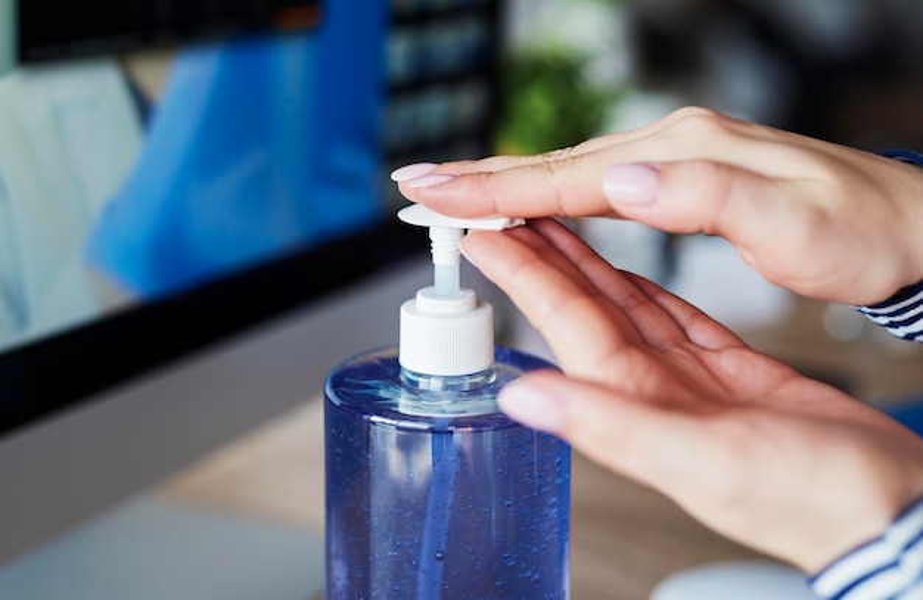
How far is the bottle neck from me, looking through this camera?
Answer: Depth: 551 mm.
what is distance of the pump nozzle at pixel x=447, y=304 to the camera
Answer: It's about 542 mm away.
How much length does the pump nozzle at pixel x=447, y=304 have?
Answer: Roughly 49 mm at its longest.
